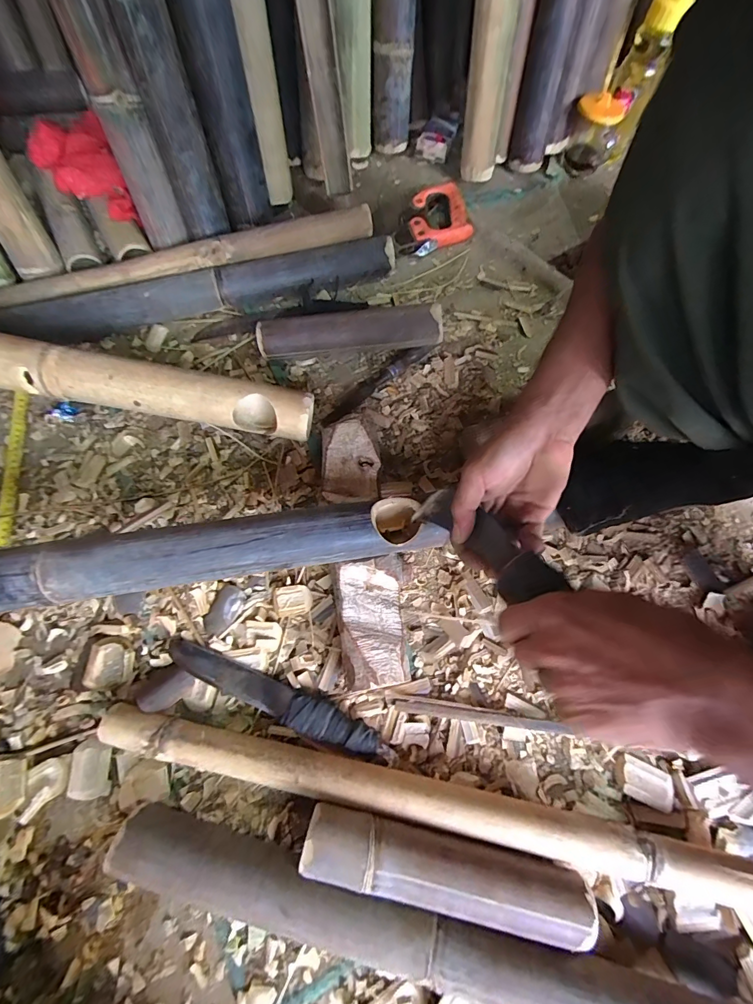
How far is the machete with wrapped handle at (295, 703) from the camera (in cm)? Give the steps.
Endpoints: (168, 646), (393, 758)
Physical size ≈ 28.3 cm
Size in pixels = √((393 − 168)² + (758 − 646)²) = 251 px
Focal length ≈ 390 px
Depth = focal length × physical size ÷ size in pixels = 390 × 28.3 ÷ 251 = 44.0 cm
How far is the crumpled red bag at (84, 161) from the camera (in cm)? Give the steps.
Endpoints: (89, 110), (139, 226)
Physical size ≈ 20.2 cm
Size in pixels = √((139 − 89)² + (226 − 110)²) = 126 px
Depth = focal length × physical size ÷ size in pixels = 390 × 20.2 ÷ 126 = 62.5 cm
